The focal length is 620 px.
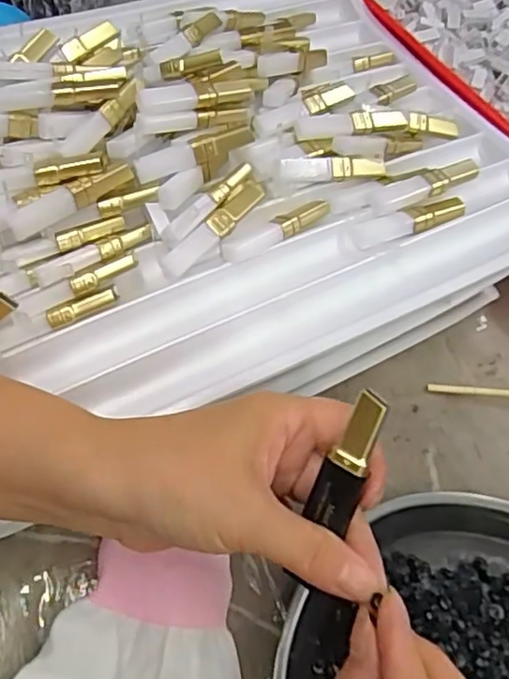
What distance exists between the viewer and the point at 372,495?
27.2 centimetres

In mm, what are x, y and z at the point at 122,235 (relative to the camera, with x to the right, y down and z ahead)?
(-78, -62, 345)

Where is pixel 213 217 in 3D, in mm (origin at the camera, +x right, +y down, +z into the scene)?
(-26, -74, 350)

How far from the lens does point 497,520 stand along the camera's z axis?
1.211 ft

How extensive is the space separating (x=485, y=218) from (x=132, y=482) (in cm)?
27.2

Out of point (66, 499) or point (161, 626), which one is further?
point (161, 626)

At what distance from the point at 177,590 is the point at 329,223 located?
0.715ft

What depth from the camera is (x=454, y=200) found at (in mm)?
391

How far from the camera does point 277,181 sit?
378 millimetres

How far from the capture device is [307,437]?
0.930 feet

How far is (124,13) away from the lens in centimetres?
42.9

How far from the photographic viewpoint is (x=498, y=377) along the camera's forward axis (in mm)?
442

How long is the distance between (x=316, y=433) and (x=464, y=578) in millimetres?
152

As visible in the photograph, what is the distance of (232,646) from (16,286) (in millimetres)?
215

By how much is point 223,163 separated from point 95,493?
0.224 meters

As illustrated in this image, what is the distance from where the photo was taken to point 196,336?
1.104 feet

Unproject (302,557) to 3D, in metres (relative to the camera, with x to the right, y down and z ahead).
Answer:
(0.015, 0.078, 0.255)

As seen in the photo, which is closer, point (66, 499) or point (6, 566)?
point (66, 499)

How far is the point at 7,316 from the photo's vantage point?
318 millimetres

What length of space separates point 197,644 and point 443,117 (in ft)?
1.184
